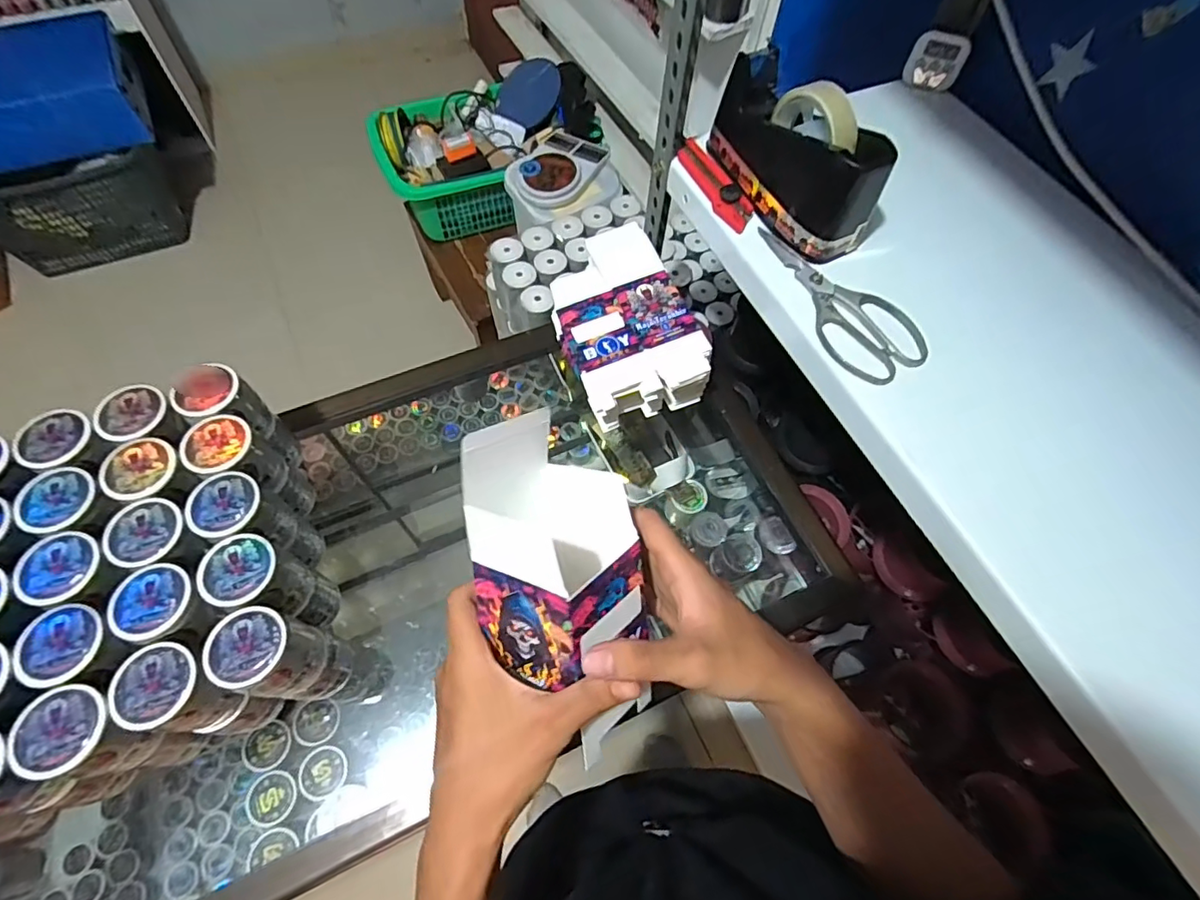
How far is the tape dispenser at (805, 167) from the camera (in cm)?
52.7
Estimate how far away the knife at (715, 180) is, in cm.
57.4
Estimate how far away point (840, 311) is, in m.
0.510
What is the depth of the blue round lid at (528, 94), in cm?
139.0
